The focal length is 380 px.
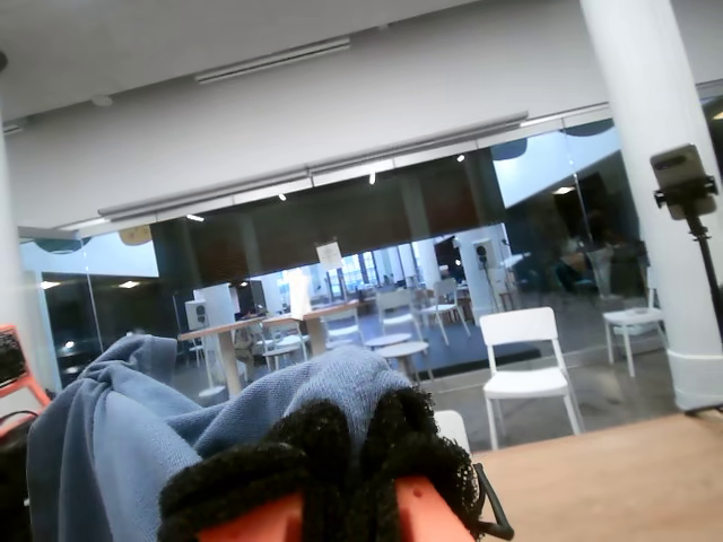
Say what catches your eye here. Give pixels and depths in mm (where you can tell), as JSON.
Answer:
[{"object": "tripod", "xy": [687, 186], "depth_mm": 820}, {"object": "T-shirt", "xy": [123, 429]}]

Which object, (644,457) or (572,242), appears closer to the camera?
(644,457)

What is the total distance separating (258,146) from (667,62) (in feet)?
9.403

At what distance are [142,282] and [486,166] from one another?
137.29 inches

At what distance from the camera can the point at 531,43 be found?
3.077 m

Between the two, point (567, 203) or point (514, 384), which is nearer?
point (514, 384)

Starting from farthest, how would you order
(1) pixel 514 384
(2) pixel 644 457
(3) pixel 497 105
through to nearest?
(3) pixel 497 105 → (1) pixel 514 384 → (2) pixel 644 457

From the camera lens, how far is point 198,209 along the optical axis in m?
3.482

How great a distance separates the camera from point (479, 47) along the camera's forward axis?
309.7 cm

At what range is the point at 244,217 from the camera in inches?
146.94

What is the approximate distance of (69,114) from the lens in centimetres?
334.4

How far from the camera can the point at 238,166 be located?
10.836ft

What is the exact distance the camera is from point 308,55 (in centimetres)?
313.6

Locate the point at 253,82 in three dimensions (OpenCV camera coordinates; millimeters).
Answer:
(-632, -1563, 3218)

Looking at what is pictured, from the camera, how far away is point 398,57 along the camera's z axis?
313.4 cm

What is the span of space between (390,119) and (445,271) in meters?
1.505

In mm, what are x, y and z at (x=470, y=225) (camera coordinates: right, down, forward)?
(1350, -428, 3671)

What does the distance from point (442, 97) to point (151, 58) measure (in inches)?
88.84
